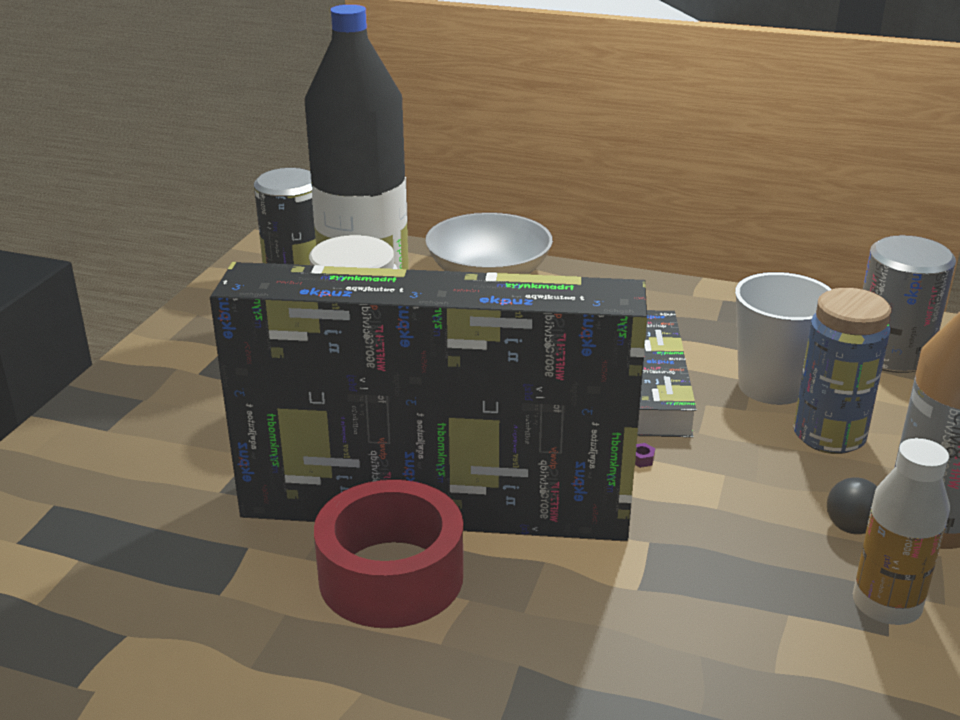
Operator: Which is closer: the nut @ (x=644, y=455), the point at (x=403, y=254)?
(A) the nut @ (x=644, y=455)
(B) the point at (x=403, y=254)
Robot: A
Operator: how far behind the ball @ (x=851, y=504), depth-wise, is the point at (x=558, y=273)?
(A) 84 cm
(B) 40 cm
Robot: B
Operator: how far is it the ball @ (x=851, y=504) to the nut @ (x=644, y=455)
(A) 11 cm
(B) 7 cm
(C) 17 cm
(D) 28 cm
Robot: C
Operator: From the bowl @ (x=489, y=244), how far is the point at (x=558, y=273)?
(A) 5 cm
(B) 9 cm
(C) 3 cm
Robot: B
Operator: How much distance separates the camera from the point at (x=683, y=337)?
(A) 80 cm
(B) 113 cm
(C) 223 cm
(D) 159 cm
Robot: B
Operator: Which is further off, the point at (x=723, y=47) or the point at (x=235, y=418)?
(A) the point at (x=723, y=47)
(B) the point at (x=235, y=418)
Robot: A
Operator: What depth does the camera see the bowl @ (x=489, y=244) at?
(A) 62 cm
(B) 263 cm
(C) 128 cm
Robot: C
Operator: Taking 250 cm as the threshold, is the point at (x=339, y=151) beyond it from the camera?
(A) No
(B) Yes
Robot: A
